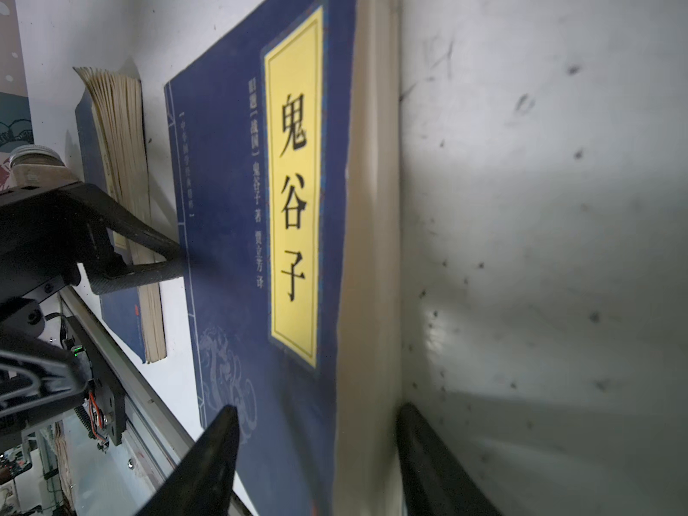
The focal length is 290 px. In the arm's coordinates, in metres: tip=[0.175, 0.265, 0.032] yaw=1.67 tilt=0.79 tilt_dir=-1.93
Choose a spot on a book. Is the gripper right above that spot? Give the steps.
Book: at (283, 115)
Going straight down, the gripper lands at: (316, 417)
Offset right in the picture ≈ -0.015 m
Offset up in the picture ≈ 0.091 m
Picture right, in the arm's axes = (cos(yaw), sin(yaw)) = (cos(1.67), sin(1.67)) = (-0.099, 0.995)
Picture up, in the arm's axes = (-sin(yaw), cos(yaw)) = (-0.995, -0.099)
Move = offset right × picture right + offset up × picture up = -0.015 × (-0.099, 0.995) + 0.091 × (-0.995, -0.099) = (-0.089, -0.024) m
Target = tip + move = (0.175, 0.265) + (-0.089, -0.024) = (0.086, 0.241) m
Length of the move = √((-0.089)² + (-0.024)²) = 0.092 m
Lined up (within 0.02 m)? 0.092 ≥ 0.02, so no
